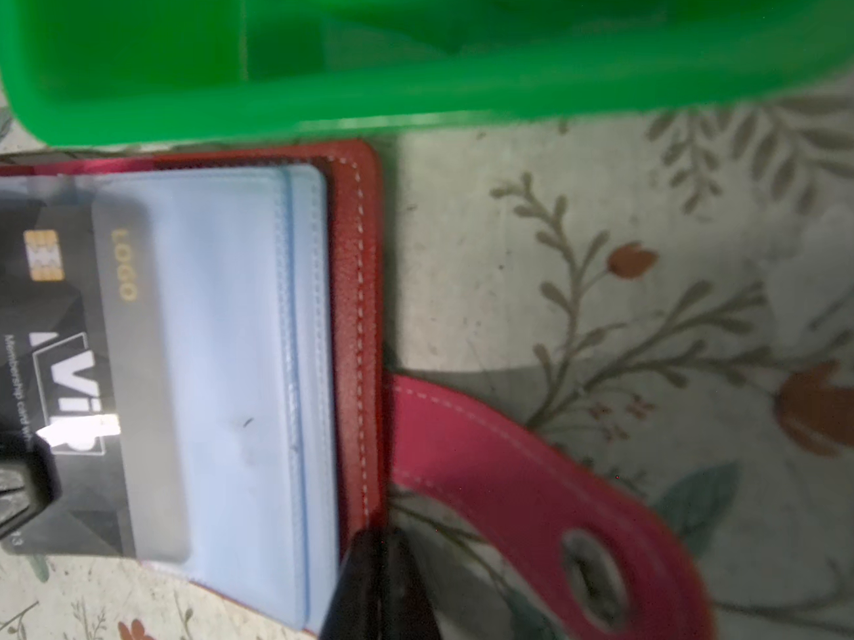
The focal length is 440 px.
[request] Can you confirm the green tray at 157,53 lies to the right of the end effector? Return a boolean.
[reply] false
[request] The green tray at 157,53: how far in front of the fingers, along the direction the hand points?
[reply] ~2.4 centimeters
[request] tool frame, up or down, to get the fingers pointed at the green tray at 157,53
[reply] up
